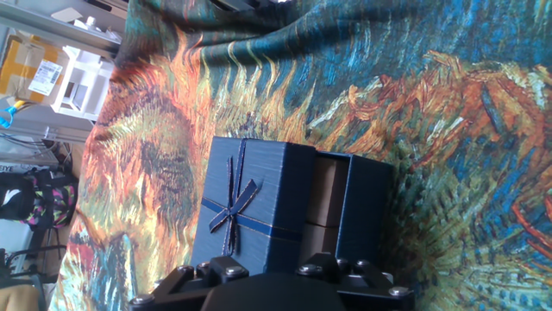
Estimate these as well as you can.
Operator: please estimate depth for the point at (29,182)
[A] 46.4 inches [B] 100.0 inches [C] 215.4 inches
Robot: [B] 100.0 inches
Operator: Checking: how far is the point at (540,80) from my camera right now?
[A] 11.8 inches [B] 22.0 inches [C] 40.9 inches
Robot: [A] 11.8 inches
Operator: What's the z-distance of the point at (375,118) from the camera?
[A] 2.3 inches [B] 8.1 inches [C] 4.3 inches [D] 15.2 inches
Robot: [D] 15.2 inches
